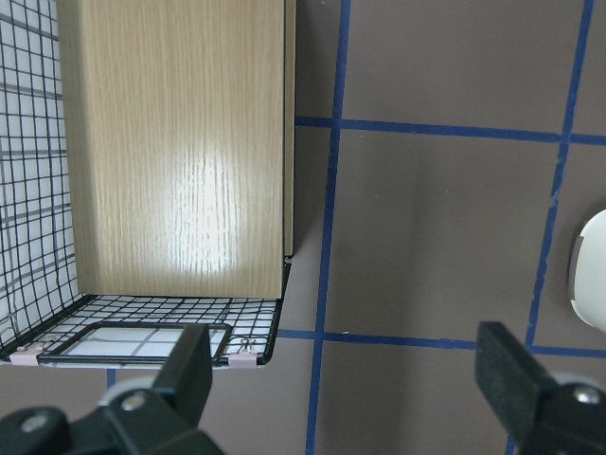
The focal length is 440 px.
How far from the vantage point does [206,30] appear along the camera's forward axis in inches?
15.82

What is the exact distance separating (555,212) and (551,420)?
440 mm

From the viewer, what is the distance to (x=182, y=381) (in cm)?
11.0

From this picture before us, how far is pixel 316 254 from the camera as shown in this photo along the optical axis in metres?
0.48

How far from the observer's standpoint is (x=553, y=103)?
46.2 cm

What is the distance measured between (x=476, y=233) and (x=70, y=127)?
16.72 inches

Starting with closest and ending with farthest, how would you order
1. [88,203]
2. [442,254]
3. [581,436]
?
[581,436] < [88,203] < [442,254]

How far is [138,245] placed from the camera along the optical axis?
426 mm

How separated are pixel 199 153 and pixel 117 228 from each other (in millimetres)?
108

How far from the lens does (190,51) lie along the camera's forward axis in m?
0.40

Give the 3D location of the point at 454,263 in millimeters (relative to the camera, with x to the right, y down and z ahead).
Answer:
(161, 41, 482)

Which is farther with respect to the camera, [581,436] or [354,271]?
[354,271]

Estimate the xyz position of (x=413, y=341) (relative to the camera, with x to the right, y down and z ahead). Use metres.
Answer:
(0.119, 0.129, 0.493)

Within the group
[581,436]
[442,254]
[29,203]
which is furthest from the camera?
[442,254]

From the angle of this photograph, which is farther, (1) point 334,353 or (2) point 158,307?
(1) point 334,353

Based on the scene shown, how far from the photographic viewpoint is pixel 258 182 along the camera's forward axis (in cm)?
43.9

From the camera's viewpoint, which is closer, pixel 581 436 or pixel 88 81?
pixel 581 436

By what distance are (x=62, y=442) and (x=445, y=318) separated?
1.480 ft

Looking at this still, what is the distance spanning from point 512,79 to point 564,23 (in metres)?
0.08

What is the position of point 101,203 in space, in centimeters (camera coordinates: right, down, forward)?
(-19.7, -2.2, 41.9)

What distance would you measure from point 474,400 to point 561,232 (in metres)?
0.21

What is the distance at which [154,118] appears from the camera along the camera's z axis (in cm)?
40.5

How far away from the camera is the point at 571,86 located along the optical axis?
1.508ft
